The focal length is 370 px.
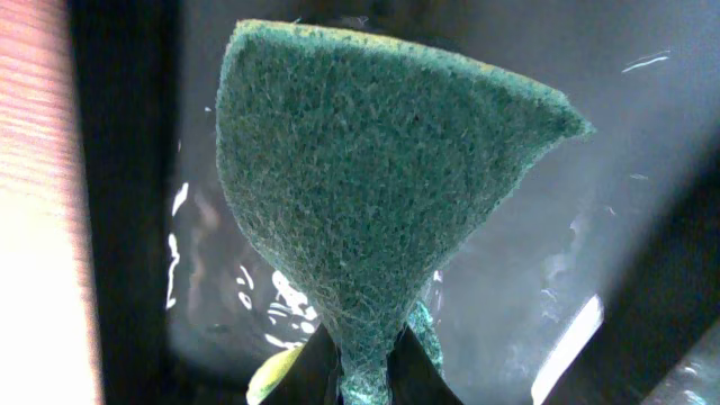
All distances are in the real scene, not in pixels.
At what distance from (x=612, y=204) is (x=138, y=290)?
0.174 meters

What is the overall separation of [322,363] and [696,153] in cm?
13.8

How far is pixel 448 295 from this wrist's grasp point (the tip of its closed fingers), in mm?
65

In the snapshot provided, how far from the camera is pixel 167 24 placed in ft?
0.340

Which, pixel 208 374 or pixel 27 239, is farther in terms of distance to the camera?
pixel 208 374

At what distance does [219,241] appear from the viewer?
0.138 meters

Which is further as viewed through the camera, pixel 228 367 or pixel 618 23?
pixel 228 367

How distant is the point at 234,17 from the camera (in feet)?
0.340

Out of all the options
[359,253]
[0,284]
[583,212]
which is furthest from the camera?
[0,284]

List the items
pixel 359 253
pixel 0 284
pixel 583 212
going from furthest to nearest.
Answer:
1. pixel 0 284
2. pixel 583 212
3. pixel 359 253

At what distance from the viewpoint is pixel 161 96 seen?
0.112 metres

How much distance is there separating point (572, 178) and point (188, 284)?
150 mm

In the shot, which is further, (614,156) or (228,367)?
(228,367)

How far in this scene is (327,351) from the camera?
2.77 inches

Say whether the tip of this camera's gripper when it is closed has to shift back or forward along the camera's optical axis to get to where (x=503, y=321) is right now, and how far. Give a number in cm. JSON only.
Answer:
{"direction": "forward", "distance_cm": 5.9}

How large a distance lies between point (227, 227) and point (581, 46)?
13.0 cm

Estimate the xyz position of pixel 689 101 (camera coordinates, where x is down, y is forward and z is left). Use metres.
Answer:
(-0.032, 0.113, -0.102)

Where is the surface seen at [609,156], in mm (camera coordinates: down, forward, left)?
(-15, 121, -82)

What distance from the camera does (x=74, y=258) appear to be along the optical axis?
0.148 m

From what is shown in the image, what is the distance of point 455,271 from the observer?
143mm

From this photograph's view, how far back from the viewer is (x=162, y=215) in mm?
131

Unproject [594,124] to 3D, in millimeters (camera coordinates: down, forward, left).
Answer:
(-25, 116, -74)

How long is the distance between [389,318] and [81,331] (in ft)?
0.552

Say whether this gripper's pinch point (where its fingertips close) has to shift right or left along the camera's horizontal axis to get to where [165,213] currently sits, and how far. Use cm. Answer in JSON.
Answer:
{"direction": "left", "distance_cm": 7.0}

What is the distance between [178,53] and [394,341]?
101 millimetres

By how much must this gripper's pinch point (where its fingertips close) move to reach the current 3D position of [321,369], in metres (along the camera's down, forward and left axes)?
(-0.005, -0.032, 0.006)

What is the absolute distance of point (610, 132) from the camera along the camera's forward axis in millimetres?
117
